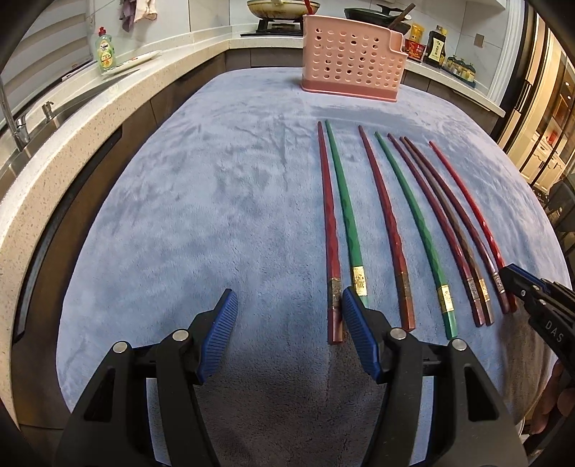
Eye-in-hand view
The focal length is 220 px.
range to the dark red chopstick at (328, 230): 155 millimeters.
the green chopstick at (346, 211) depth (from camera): 164 millimeters.
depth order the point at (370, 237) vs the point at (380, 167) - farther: The point at (380, 167).
